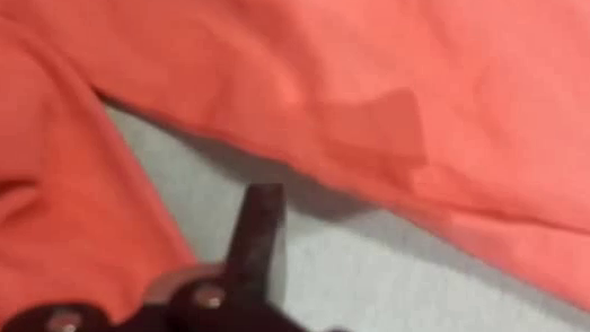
1. Which is nearer to the camera, would you say: pixel (x=573, y=147) or pixel (x=61, y=110)?
pixel (x=61, y=110)
2. In this image, which is closer: pixel (x=574, y=284) or pixel (x=1, y=64)?
pixel (x=1, y=64)
3. what is distance of pixel (x=232, y=317) to the camera
I need it in centimetres.
11.3 centimeters
4. Determine whether pixel (x=370, y=111) is positioned at a distance of less than 20 centimeters from the camera.
no
5. Straight-line distance, pixel (x=1, y=64) to pixel (x=61, y=110)? I need it in centimetres.
1.8 centimeters
6. Camera distance of pixel (x=293, y=41)? I need it in centimetres.
23.5 centimeters
7. How long would a straight line from pixel (x=574, y=284) to pixel (x=293, y=41) be? I need it in centimetres.
11.2 centimeters
